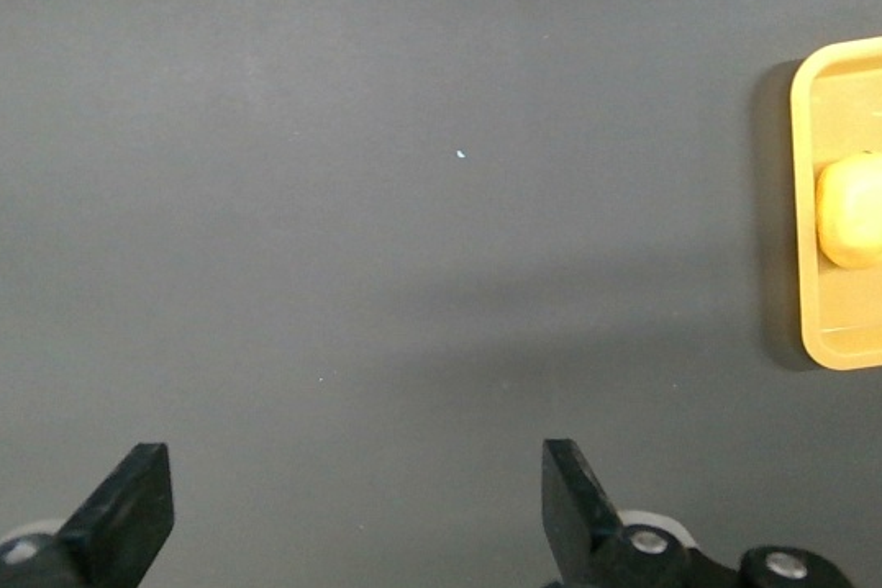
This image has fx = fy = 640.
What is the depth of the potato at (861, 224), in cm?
50.0
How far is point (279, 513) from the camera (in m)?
0.566
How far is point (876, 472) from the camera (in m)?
0.562
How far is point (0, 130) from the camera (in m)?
0.511
